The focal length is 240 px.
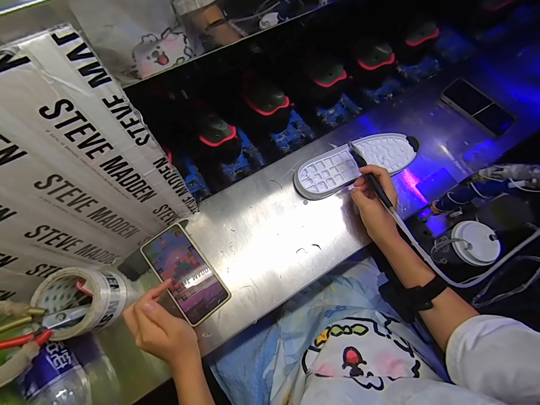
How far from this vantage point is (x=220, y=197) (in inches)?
19.16

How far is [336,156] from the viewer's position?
51.6 centimetres

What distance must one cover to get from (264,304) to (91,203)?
0.303 meters

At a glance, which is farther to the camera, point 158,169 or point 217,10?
point 217,10

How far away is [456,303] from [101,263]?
58.6cm

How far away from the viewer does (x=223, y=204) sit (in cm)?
48.1

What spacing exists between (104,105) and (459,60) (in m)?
0.828

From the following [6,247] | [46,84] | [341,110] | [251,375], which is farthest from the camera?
[341,110]

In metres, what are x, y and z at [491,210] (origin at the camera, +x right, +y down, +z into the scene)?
(0.481, 0.018, 0.532)

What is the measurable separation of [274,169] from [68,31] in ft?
1.210

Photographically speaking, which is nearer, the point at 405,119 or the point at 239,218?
the point at 239,218

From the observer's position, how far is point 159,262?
42.8 centimetres

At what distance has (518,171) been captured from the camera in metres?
0.439

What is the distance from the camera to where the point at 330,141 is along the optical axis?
0.542m

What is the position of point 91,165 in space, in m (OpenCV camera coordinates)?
(-0.202, -0.042, 0.277)

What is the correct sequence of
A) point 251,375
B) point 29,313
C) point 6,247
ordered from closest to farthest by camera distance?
point 6,247 → point 29,313 → point 251,375

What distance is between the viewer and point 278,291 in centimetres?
43.1

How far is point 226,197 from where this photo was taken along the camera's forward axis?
1.598ft

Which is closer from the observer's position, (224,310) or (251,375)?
(224,310)

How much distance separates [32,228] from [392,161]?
1.967 ft

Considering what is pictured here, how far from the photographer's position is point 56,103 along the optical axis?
0.708ft

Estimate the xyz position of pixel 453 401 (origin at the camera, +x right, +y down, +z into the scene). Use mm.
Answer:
(172, 187, 230)

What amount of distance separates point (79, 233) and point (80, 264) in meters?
0.081
